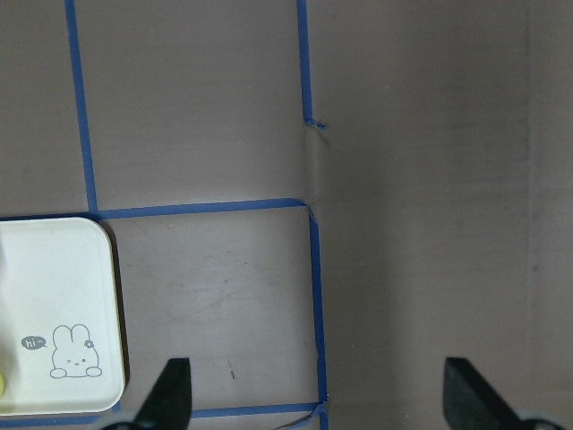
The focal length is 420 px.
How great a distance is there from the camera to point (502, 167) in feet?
1.48

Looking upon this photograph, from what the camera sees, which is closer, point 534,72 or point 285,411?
point 534,72

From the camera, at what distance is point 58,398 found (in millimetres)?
479

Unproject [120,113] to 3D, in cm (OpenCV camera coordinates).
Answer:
(-17.9, -11.0, 44.3)

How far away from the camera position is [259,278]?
46.5 centimetres

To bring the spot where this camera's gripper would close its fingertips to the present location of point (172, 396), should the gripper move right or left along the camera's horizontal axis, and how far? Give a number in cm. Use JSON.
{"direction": "left", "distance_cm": 4.7}

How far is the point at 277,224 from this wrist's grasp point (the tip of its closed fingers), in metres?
0.30

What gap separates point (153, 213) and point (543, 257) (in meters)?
0.44

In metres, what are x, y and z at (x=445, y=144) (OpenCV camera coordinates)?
(0.169, -0.078, 0.448)

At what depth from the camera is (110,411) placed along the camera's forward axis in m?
0.48

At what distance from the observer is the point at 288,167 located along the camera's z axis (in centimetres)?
45.0

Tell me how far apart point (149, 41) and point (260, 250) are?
25.0 cm

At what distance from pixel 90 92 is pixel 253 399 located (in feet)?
1.27

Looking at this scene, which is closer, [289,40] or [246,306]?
[289,40]

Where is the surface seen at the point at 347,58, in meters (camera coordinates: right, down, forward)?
(0.062, -0.166, 0.437)

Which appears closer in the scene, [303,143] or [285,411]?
[303,143]

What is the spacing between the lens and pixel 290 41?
1.426ft

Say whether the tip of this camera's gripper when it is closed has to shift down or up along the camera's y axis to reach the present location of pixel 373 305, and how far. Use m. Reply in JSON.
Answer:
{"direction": "down", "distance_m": 0.042}

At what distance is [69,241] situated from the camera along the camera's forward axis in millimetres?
456

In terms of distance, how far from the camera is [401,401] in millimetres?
483

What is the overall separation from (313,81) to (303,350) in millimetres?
298

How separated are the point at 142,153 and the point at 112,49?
0.11m

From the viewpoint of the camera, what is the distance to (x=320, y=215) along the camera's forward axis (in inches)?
17.98

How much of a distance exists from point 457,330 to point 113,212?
0.41 meters

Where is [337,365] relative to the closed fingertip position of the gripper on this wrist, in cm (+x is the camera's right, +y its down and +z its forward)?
(4.3, 11.4, 31.7)
